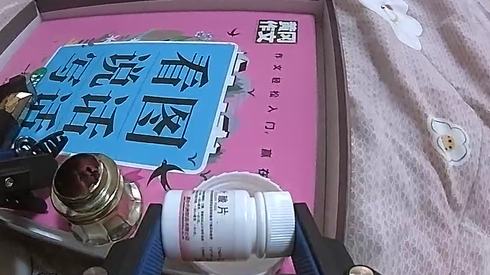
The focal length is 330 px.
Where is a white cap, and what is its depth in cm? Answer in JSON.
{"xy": [278, 201], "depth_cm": 11.2}
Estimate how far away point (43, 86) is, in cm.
23.4
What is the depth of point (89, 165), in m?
0.137
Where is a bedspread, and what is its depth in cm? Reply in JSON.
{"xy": [476, 186], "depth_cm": 15.4}
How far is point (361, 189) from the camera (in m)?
0.154
